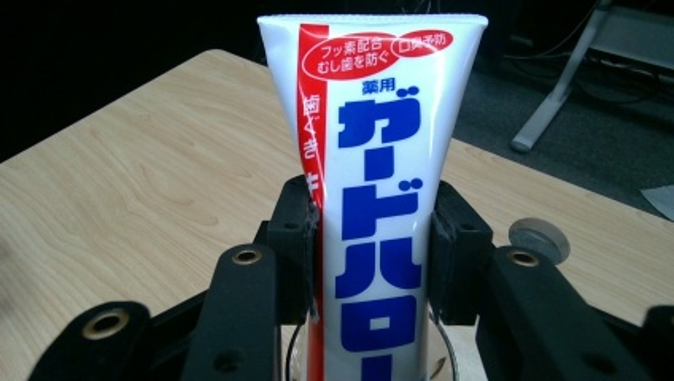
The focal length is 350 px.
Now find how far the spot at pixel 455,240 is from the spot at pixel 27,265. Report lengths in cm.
The distance is about 40.2 cm.
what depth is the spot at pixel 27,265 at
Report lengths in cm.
Looks like 31.9 cm.
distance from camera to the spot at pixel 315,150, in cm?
Depth: 8.4 cm.
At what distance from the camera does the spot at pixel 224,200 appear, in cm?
Close to 35.4 cm.
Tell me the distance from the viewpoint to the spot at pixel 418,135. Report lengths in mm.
Maybe 82 mm.
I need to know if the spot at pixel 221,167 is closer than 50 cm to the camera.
yep
